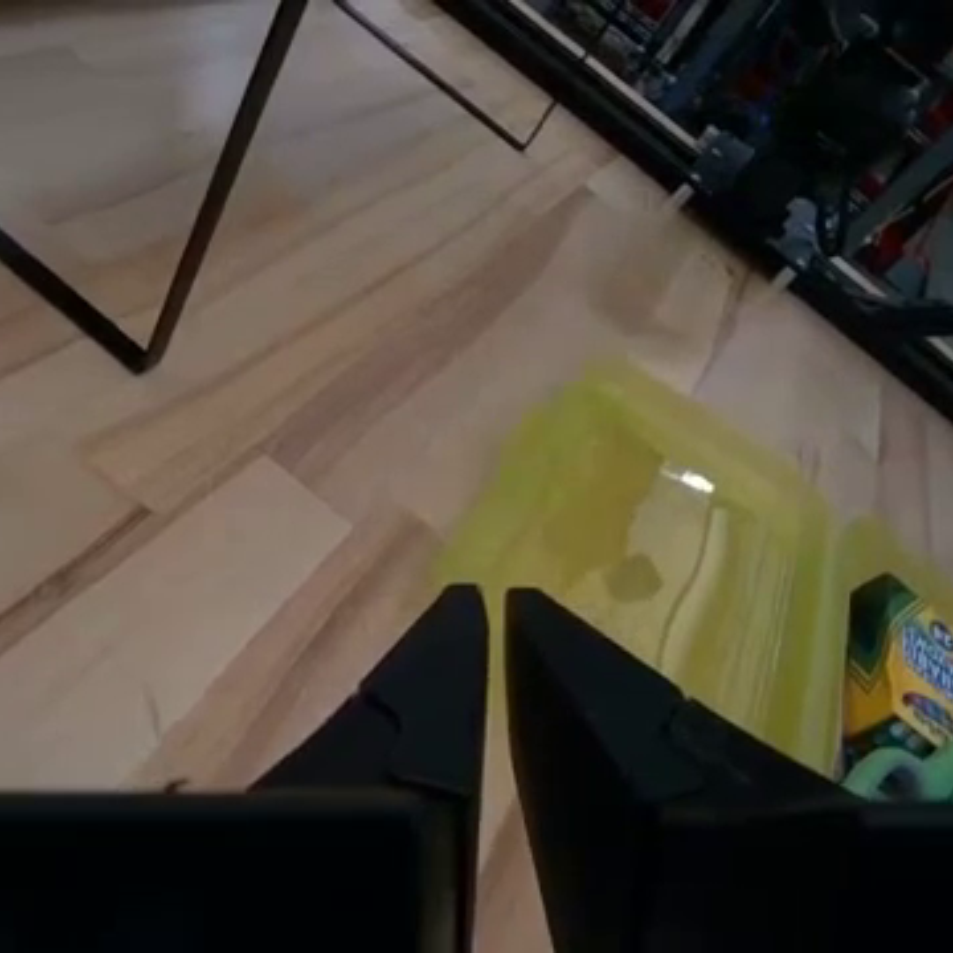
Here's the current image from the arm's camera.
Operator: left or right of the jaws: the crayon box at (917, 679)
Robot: It's right for the crayon box at (917, 679).
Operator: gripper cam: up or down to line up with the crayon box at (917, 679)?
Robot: In the picture, down.
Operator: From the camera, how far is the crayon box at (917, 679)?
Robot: Close to 355 millimetres.
